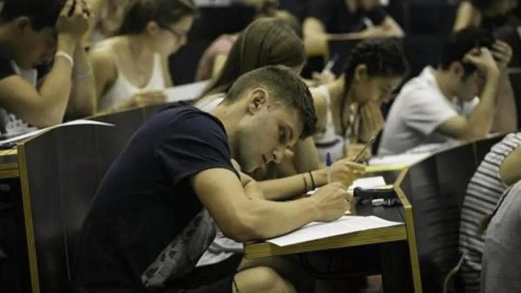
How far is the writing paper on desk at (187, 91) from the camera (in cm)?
750.3
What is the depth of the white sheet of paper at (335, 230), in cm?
420.3
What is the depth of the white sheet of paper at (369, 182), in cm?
541.0
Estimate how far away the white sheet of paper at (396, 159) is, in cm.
655.6
